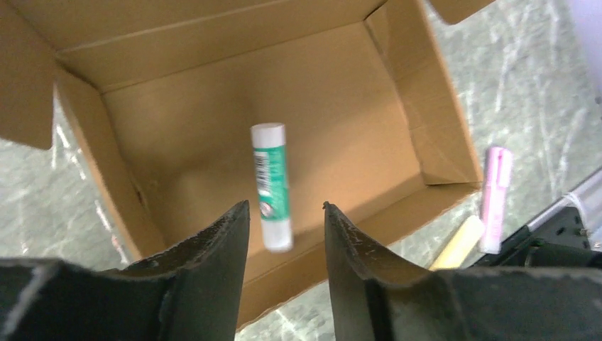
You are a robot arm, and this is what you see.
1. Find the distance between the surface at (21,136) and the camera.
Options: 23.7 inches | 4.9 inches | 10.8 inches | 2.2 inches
4.9 inches
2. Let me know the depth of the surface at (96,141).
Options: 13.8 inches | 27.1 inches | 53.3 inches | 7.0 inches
7.0 inches
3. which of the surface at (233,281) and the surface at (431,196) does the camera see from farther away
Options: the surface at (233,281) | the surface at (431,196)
the surface at (431,196)
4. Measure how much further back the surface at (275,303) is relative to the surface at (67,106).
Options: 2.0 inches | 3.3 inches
2.0 inches
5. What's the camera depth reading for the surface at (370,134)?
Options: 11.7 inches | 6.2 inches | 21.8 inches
11.7 inches
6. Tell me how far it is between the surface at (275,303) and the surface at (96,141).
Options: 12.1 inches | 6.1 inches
6.1 inches
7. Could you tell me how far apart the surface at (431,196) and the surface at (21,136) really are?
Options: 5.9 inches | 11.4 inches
11.4 inches
